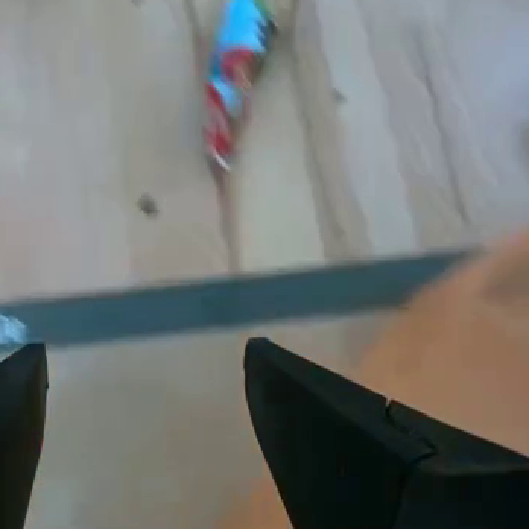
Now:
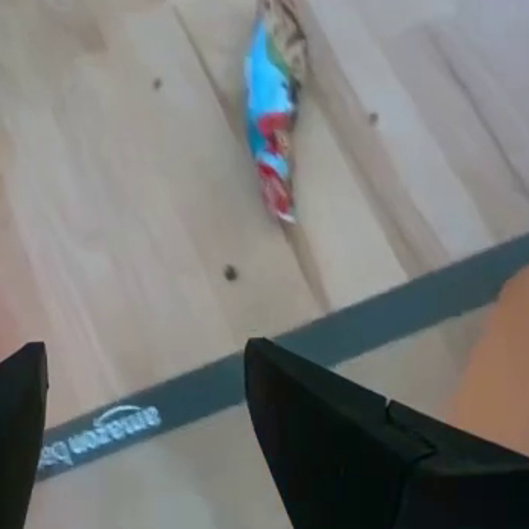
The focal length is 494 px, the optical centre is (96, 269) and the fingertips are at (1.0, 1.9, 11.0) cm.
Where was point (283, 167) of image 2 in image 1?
[232, 100]
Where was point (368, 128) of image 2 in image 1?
[331, 103]
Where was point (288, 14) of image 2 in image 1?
out of view
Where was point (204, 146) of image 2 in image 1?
[163, 73]
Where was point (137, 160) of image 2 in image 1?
[89, 67]
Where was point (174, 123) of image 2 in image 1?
[139, 42]
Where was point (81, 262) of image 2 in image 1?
out of view
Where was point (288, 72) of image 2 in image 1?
[268, 16]
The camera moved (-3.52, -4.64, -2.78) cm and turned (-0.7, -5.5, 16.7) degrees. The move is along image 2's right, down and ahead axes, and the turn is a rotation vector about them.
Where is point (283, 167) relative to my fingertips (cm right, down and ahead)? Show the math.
Same point in image 1: (232, 100)
Lens distortion: small
Corrected for the turn = (232, 100) rotated by (0.7, 5.5, -16.7) degrees = (227, 49)
Parallax in y = 49 - 167 = -118 px
Pixels from centre = 49 - 269 = -220 px
Depth = (focal length × move down - pixels from centre × move ahead) / parallax = (494 × (-4.64) - (-220) × (-2.78)) / (-118) = (-2292.16 - 611.6) / (-118) = -2903.76 / (-118) = 24.6 cm
Right of the camera = (x - centre x) × depth / focal length = (283 - 96) × 24.6 / 494 = 9.3 cm
Down from the camera = (y - centre y) × depth / focal length = (167 - 269) × 24.6 / 494 = -5.1 cm
From the fingertips = (right, down, depth) - fingertips = (9.3, -5.1, 24.6) - (1.0, 1.9, 11.0) = (8.3, -7.0, 13.6) cm
Between the fingers? no
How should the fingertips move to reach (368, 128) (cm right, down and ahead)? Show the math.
Same point in image 1: (331, 103)
Lens distortion: small
Corrected for the turn = (331, 103) rotated by (0.7, 5.5, -16.7) degrees = (330, 17)
Parallax in y = 17 - 128 = -111 px
Pixels from centre = 17 - 269 = -252 px
Depth = (focal length × move down - pixels from centre × move ahead) / parallax = (494 × (-4.64) - (-252) × (-2.78)) / (-111) = (-2292.16 - 700.56) / (-111) = -2992.72 / (-111) = 27.0 cm
Right of the camera ≈ 15.1 cm
Down from the camera ≈ -7.8 cm
From the fingertips = (right, down, depth) - fingertips = (15.1, -7.8, 27.0) - (1.0, 1.9, 11.0) = (14.1, -9.7, 16.0) cm
Between the fingers? no
